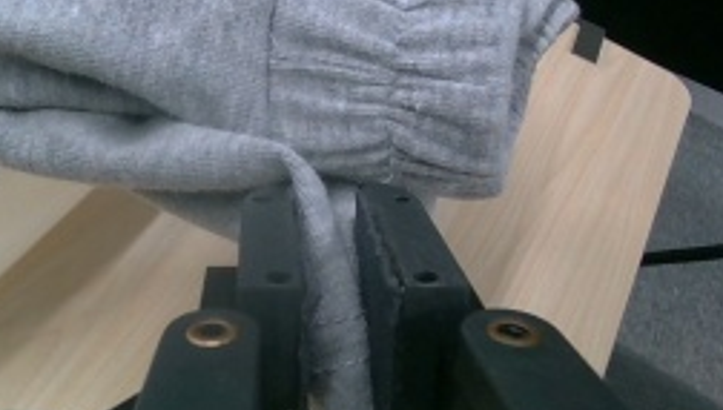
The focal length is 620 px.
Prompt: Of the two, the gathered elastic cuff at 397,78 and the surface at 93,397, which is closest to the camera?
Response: the gathered elastic cuff at 397,78

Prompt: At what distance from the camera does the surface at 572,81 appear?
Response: 49.1 cm

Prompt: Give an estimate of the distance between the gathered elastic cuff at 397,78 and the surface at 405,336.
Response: 5.7 cm

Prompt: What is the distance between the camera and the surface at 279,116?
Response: 12.4 cm

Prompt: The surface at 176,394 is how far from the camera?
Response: 6.1 cm

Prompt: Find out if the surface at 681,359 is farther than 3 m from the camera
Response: no

